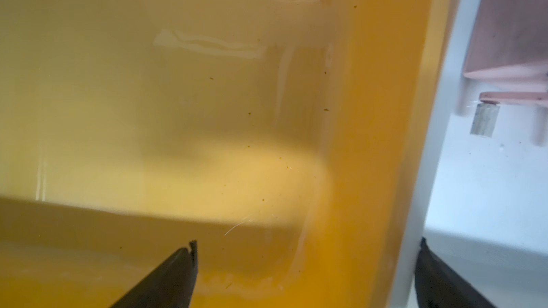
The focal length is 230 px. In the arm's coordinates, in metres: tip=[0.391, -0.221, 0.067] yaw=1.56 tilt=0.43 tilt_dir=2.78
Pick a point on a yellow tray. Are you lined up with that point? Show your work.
Yellow tray: at (202, 71)
Where the gripper would land: (285, 205)
Offset right in the picture ≈ -0.051 m
Offset up in the picture ≈ 0.081 m
Picture right, in the arm's axes = (cos(yaw), sin(yaw)) = (cos(1.56), sin(1.56)) = (0.011, 1.000)
Picture up, in the arm's axes = (-sin(yaw), cos(yaw)) = (-1.000, 0.011)
Move = offset right × picture right + offset up × picture up = -0.051 × (0.011, 1.000) + 0.081 × (-1.000, 0.011) = (-0.082, -0.050) m
Target = tip + move = (0.391, -0.221) + (-0.082, -0.050) = (0.309, -0.271) m
Length of the move = √((-0.082)² + (-0.050)²) = 0.096 m
Lined up (within 0.02 m)? 0.096 ≥ 0.02, so no
